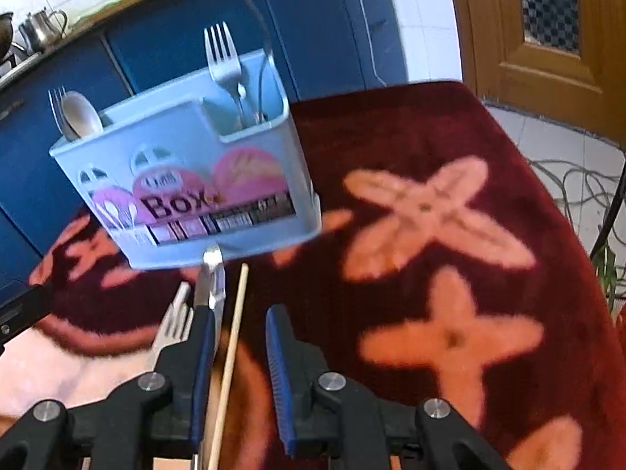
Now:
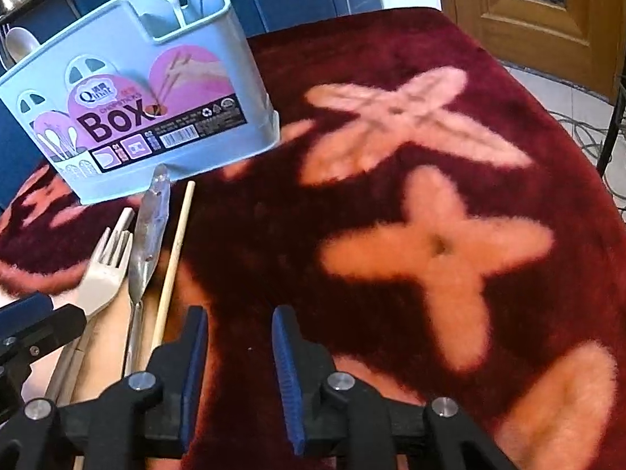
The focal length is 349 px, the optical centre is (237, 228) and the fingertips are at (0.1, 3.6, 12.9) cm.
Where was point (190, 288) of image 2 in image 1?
[248, 365]
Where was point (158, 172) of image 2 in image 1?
[211, 249]
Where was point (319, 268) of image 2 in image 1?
[357, 355]
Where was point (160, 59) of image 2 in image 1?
[225, 157]
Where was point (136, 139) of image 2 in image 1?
[194, 220]
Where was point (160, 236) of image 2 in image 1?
[219, 315]
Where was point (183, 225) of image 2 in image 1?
[240, 308]
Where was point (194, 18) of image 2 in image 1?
[252, 113]
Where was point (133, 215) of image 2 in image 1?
[190, 290]
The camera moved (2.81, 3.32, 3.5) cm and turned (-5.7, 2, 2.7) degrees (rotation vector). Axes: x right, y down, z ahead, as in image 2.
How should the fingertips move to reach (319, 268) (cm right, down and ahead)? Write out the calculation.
Same point in image 1: (357, 355)
Lens distortion: too large to triangulate
Estimated depth ≈ 15.8 cm
Right of the camera = (x - centre x) · depth / focal length = (319 - 237) · 15.8 / 349 = 3.7 cm
Down from the camera = (y - centre y) · depth / focal length = (268 - 228) · 15.8 / 349 = 1.8 cm
Offset = (right, down, depth) - fingertips = (3.7, 1.8, 15.8) - (0.1, 3.6, 12.9) = (3.6, -1.8, 2.9) cm
Between the fingers? no
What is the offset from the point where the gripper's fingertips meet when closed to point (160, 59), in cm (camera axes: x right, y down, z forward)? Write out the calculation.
Same point in image 1: (225, 157)
Lens distortion: too large to triangulate
Estimated depth ≈ 19.3 cm
Right of the camera ≈ -4.7 cm
Down from the camera ≈ -10.4 cm
Offset = (right, down, depth) - fingertips = (-4.7, -10.4, 19.3) - (0.1, 3.6, 12.9) = (-4.8, -14.0, 6.4) cm
Between the fingers? no
